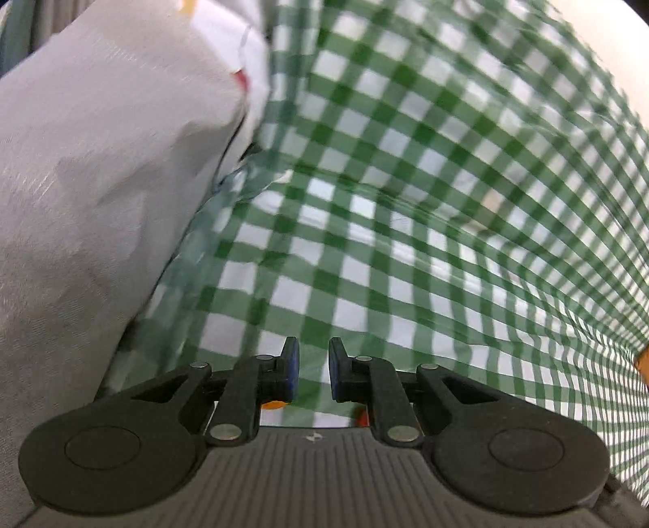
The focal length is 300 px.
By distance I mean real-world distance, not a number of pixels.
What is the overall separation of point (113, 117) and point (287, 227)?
0.227m

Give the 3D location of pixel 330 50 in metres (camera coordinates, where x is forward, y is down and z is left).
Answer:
(0.281, -0.255, -0.015)

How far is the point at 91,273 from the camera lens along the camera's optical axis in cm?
12.0

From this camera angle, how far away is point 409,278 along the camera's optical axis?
0.355 m

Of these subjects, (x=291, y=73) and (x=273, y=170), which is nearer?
(x=291, y=73)

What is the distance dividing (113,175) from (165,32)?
117mm

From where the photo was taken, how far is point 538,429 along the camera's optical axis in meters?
0.050

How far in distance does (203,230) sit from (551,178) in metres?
0.486

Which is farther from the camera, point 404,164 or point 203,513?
point 404,164

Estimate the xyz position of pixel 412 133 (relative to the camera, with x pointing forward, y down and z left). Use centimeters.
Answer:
(34.7, -17.7, -12.3)

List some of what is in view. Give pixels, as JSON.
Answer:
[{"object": "orange fruit", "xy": [272, 404]}, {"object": "red fruit", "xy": [364, 420]}]

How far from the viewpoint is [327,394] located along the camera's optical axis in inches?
9.42

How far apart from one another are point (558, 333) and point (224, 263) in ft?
1.863

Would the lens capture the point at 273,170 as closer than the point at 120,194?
No

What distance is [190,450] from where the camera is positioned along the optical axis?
0.050 m

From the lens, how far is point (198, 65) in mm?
171

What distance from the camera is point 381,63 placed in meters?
0.288

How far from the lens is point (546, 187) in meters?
0.360
